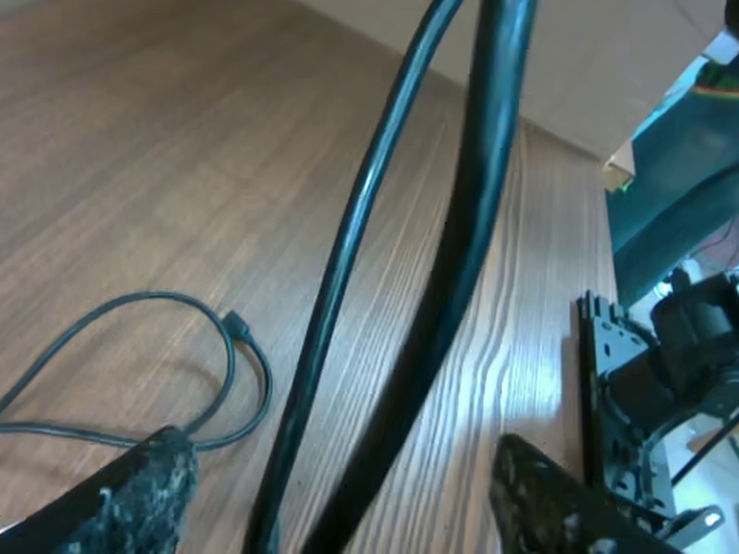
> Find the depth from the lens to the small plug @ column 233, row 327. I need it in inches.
16 inches.
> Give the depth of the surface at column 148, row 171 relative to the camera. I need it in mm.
473 millimeters.
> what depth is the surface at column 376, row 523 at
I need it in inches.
14 inches.
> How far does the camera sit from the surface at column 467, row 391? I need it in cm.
45 centimeters.
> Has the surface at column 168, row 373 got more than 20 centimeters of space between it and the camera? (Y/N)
Y.
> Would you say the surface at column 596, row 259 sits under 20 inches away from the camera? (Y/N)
N.
